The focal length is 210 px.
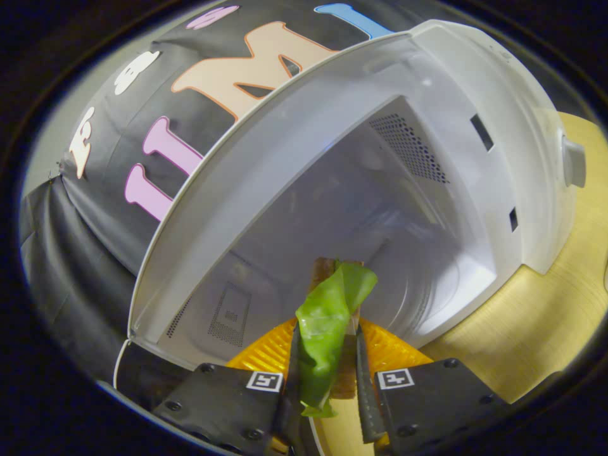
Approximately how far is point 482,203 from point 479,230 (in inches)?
1.26

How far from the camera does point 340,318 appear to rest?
0.094 m

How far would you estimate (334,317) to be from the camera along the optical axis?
0.095 m

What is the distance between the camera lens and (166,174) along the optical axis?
1.375 feet

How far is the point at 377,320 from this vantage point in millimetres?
190

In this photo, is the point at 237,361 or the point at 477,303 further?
the point at 477,303

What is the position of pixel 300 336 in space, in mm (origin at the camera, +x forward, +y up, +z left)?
(94, -65, 3)

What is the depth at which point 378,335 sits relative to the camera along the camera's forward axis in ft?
0.311

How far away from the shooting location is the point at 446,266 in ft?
0.567

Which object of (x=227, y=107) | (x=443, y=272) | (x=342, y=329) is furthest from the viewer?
(x=227, y=107)

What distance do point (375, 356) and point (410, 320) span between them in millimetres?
123

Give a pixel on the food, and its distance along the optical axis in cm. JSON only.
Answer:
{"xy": [327, 323], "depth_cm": 9.4}

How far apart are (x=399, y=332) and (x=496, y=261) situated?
12.4cm

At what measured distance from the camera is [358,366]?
6.7 centimetres

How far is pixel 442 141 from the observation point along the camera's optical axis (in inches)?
3.10

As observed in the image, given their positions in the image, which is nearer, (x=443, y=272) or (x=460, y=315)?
(x=460, y=315)

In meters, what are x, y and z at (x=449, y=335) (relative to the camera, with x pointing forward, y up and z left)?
(0.142, -0.128, -0.149)

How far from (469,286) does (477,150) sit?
0.468 feet
